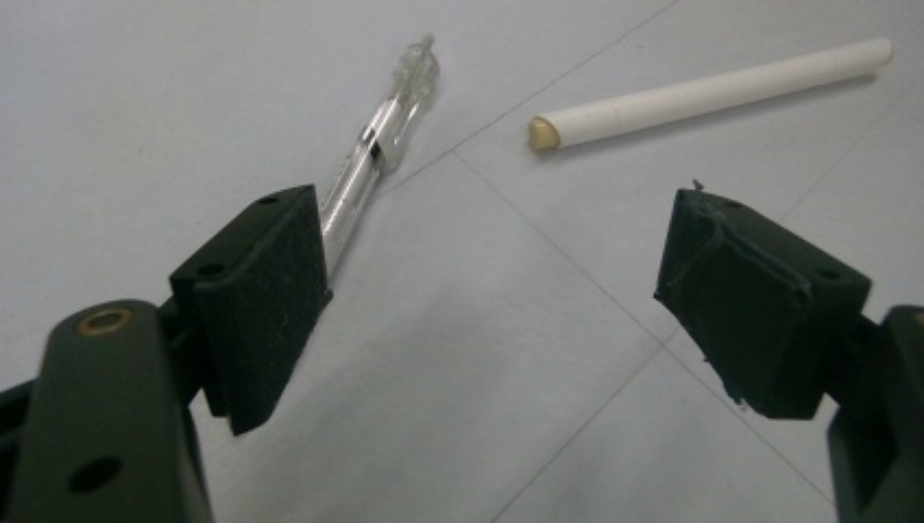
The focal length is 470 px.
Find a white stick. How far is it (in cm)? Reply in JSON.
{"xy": [707, 92], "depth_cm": 16.7}
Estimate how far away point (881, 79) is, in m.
0.19
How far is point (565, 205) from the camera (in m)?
0.15
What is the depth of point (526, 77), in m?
0.18
